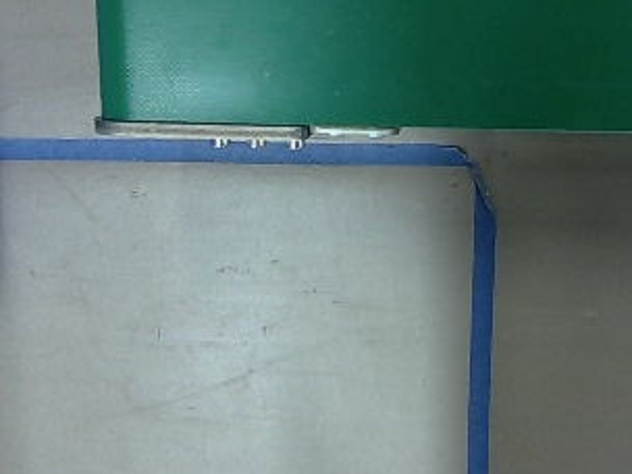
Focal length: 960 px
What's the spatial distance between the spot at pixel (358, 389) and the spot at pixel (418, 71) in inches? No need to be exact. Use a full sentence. Between the spot at pixel (358, 389) and the spot at pixel (418, 71), the distance is 7 inches.
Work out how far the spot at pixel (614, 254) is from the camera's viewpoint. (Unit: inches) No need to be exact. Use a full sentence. In this image, the depth of the spot at pixel (614, 254) is roughly 17 inches.
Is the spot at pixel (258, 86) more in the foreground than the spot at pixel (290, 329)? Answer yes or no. Yes
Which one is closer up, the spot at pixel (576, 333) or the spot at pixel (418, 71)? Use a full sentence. Measured from the camera, the closer of the spot at pixel (576, 333) and the spot at pixel (418, 71) is the spot at pixel (418, 71).
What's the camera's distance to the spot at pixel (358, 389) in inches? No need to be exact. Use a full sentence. The distance between the lens and the spot at pixel (358, 389) is 18 inches.
